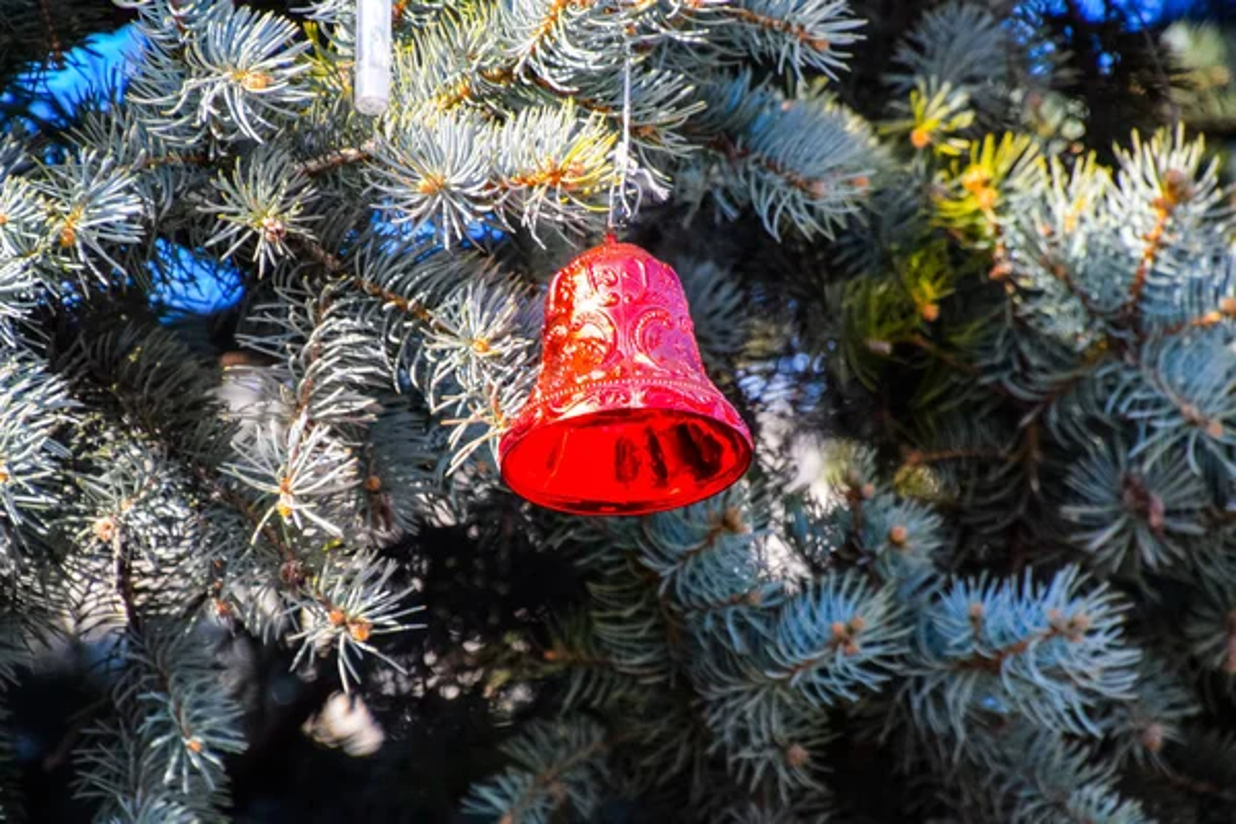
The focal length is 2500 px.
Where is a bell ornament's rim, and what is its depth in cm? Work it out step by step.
Location: (631, 505)
Opposite edges: (501, 476), (754, 456)
Size in the image = sqrt((754 - 501)**2 + (476 - 456)**2) = 254 px
Real size ~ 7.7 cm
Depth = focal length * real size / size in the image = 2500 * 7.7 / 254 = 75.8 cm
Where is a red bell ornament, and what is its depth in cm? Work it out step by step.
Location: (621, 396)
Opposite edges: (612, 237), (629, 513)
Size in the image = sqrt((629 - 612)**2 + (513 - 237)**2) = 277 px
Real size ~ 8.3 cm
Depth = focal length * real size / size in the image = 2500 * 8.3 / 277 = 74.9 cm
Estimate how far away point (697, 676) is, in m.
0.88
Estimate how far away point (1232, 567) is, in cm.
91.6
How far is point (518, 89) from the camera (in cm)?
77.6
